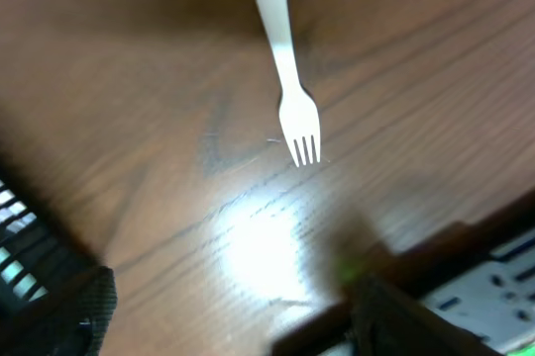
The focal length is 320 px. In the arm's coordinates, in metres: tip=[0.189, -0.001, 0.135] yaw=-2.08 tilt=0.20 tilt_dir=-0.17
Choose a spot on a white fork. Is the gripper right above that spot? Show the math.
White fork: at (294, 99)
Where the gripper would land: (246, 175)
Offset right in the image: about 0.032 m
Offset up in the image: about 0.057 m
Image right, in the arm's axes = (cos(yaw), sin(yaw)) = (cos(-2.08), sin(-2.08)) = (-0.487, -0.873)
Image up, in the arm's axes = (-sin(yaw), cos(yaw)) = (0.873, -0.487)
Move = offset right * image right + offset up * image up = 0.032 * (-0.487, -0.873) + 0.057 * (0.873, -0.487) = (0.034, -0.056) m
Target = tip + move = (0.189, -0.001) + (0.034, -0.056) = (0.223, -0.057) m
Distance to move = sqrt(0.034^2 + (-0.056)^2) = 0.066 m
Lined up (within 0.02 m)? 0.066 >= 0.02, so no
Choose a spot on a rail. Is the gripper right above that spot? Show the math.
Rail: at (502, 287)
Where the gripper would land: (246, 175)
Offset right in the image: about 0.171 m
Offset up in the image: about -0.062 m
Image right, in the arm's axes = (cos(yaw), sin(yaw)) = (cos(-2.08), sin(-2.08)) = (-0.487, -0.873)
Image up, in the arm's axes = (-sin(yaw), cos(yaw)) = (0.873, -0.487)
Move = offset right * image right + offset up * image up = 0.171 * (-0.487, -0.873) + (-0.062) * (0.873, -0.487) = (-0.137, -0.119) m
Target = tip + move = (0.189, -0.001) + (-0.137, -0.119) = (0.052, -0.120) m
Distance to move = sqrt((-0.137)^2 + (-0.119)^2) = 0.181 m
Lined up (within 0.02 m)? 0.181 >= 0.02, so no
